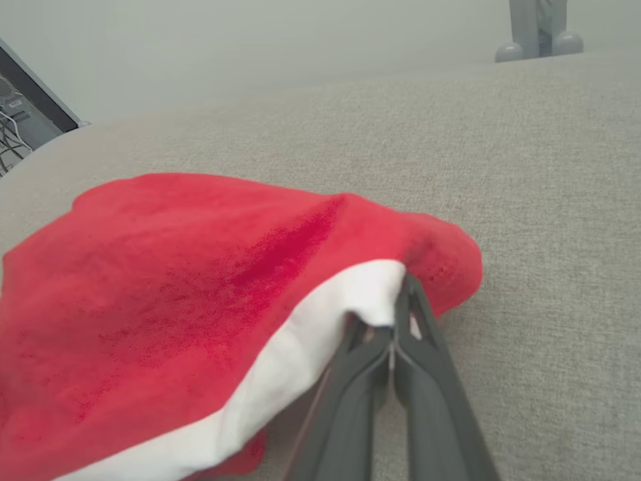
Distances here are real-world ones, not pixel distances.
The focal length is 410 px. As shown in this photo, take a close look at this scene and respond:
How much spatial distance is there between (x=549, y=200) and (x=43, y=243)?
218mm

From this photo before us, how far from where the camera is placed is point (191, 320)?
13.9cm

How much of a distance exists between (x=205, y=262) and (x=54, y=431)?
0.269 feet

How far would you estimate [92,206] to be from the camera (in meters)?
0.168

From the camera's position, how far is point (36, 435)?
15.2 centimetres

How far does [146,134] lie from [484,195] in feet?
1.287

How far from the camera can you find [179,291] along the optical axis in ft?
0.450

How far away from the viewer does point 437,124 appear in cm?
27.4

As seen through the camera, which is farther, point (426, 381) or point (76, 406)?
point (76, 406)

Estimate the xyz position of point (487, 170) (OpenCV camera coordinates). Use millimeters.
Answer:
(96, -41, 223)

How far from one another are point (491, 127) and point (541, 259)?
0.112 meters

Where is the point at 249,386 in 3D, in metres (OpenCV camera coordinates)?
(-0.019, 0.040, 0.115)

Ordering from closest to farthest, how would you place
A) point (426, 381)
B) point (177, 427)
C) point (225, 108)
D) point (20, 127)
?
point (426, 381) < point (177, 427) < point (225, 108) < point (20, 127)

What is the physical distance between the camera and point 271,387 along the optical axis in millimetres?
110

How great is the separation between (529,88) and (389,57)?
1.335ft

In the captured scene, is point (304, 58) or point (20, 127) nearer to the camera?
point (304, 58)

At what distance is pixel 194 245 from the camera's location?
0.439ft

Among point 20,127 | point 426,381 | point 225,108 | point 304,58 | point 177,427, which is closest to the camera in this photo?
point 426,381

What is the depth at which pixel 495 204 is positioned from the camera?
0.667ft

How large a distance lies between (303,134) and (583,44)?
451 mm

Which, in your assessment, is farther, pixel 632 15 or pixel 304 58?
pixel 304 58

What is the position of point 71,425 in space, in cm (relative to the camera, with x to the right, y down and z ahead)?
(-8.3, 6.3, 14.7)

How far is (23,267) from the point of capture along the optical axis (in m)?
0.164
